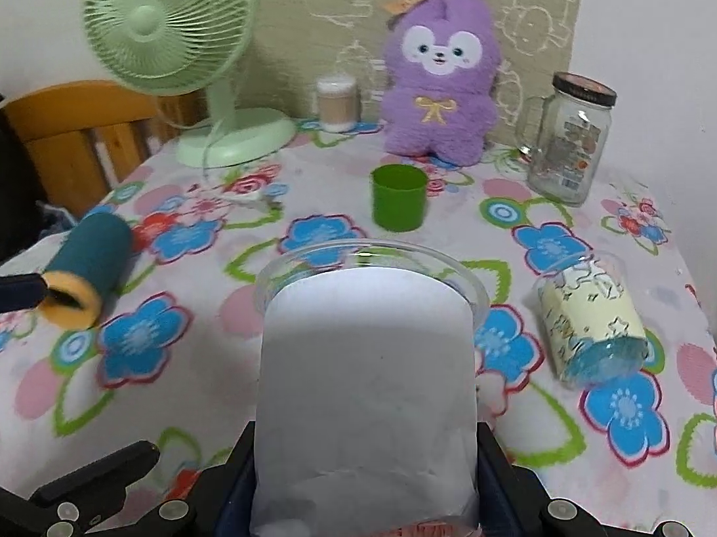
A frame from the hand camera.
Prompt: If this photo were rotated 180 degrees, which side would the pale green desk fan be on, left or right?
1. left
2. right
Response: 2. right

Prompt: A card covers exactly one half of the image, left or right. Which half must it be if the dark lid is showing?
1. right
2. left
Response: 2. left

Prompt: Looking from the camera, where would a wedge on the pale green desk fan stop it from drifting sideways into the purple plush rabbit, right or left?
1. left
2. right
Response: 2. right

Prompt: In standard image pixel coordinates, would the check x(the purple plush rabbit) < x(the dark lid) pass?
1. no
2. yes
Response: 2. yes

